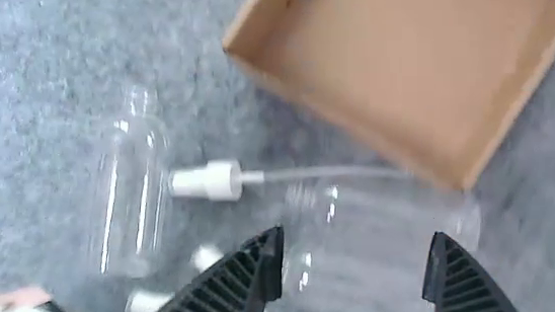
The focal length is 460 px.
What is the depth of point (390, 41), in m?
0.297
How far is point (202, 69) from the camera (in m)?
0.310
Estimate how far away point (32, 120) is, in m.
0.313
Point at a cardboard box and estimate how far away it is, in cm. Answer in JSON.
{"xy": [420, 51], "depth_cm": 29.6}
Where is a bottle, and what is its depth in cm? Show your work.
Pixel: (131, 177)
Edges: (120, 276), (142, 87)
Size in the image = sqrt((142 - 120)^2 + (276 - 87)^2) = 190 px
Physical size: about 12.8 cm
Distance from the camera = focal length * physical size / size in the image = 460 * 12.8 / 190 = 31.0 cm
